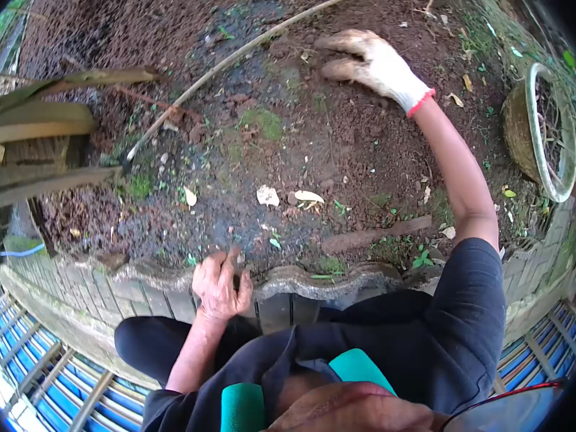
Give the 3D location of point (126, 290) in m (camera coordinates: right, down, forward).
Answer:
(-0.632, 0.302, 0.666)

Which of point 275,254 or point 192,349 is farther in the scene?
point 275,254

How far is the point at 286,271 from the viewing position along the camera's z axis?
373 millimetres

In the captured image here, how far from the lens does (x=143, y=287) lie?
0.649 m

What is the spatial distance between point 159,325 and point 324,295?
33.0 centimetres

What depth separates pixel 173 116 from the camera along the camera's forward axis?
0.319 metres

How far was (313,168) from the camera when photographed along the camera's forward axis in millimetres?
364

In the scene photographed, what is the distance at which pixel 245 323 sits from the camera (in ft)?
2.134

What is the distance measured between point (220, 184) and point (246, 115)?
13.0cm

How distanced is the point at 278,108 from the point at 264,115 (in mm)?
26

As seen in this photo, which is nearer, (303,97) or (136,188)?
(303,97)

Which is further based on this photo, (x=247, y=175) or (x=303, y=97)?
(x=247, y=175)

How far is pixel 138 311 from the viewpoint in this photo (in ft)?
2.258

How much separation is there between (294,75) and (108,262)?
0.545 metres

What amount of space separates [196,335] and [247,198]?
263 millimetres

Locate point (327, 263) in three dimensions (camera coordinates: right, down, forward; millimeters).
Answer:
(76, 90, 408)

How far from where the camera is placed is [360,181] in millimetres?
360

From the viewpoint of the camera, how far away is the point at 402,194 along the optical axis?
0.375 metres

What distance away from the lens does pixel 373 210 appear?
14.82 inches

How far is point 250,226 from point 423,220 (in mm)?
351

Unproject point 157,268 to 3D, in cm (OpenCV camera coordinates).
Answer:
(-26.1, 10.9, 38.0)
